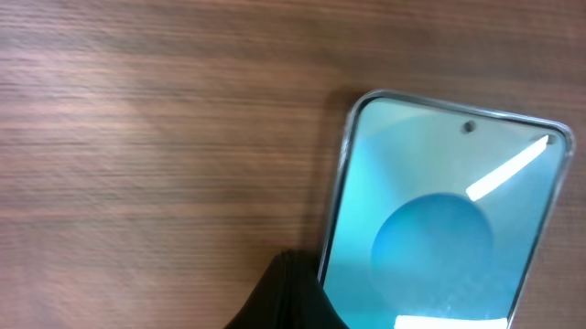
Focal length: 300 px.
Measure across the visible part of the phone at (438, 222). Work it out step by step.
Actual size ≈ 7.3 cm
Edges: (333, 202), (538, 241)
Size in pixels = √((538 − 333)² + (241 − 202)²) = 209 px
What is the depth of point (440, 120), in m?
0.088
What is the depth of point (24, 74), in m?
0.079
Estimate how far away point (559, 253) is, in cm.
11.0
